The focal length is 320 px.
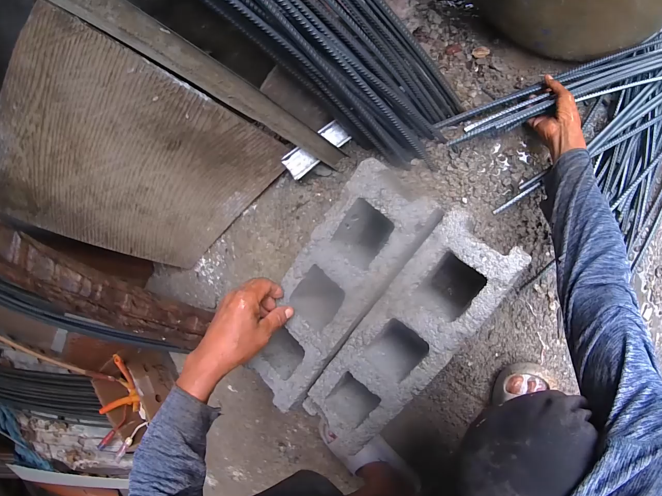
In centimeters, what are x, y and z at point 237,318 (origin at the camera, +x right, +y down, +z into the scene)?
(-11.2, 8.3, 36.0)

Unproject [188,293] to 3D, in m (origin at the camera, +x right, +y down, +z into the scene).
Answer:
(-0.379, 0.120, 0.769)

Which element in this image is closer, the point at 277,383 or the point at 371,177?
the point at 371,177

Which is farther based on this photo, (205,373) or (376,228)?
(376,228)

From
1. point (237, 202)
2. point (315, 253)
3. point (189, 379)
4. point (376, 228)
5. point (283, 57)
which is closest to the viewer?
point (189, 379)

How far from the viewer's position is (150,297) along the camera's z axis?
488 mm

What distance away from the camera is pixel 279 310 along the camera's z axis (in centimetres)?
42.2

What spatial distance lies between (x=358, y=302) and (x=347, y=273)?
4.0 centimetres

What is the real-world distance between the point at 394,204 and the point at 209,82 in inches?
11.31

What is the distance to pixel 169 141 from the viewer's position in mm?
458

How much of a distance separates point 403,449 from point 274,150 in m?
0.647

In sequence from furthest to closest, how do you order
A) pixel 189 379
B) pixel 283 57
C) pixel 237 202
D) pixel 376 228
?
1. pixel 237 202
2. pixel 376 228
3. pixel 283 57
4. pixel 189 379

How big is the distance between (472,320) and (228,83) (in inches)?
16.79

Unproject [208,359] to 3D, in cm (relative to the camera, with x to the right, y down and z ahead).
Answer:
(-14.7, 12.8, 33.4)

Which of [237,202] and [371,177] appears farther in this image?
[237,202]

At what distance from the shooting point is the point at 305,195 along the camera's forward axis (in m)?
0.637

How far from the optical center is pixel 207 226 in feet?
2.196

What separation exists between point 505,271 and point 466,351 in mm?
255

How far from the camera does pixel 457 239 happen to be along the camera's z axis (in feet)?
1.171

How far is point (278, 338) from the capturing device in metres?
0.531

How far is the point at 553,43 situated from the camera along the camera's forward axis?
1.208 ft

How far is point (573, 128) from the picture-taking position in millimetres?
351

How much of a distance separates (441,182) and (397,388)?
1.206ft
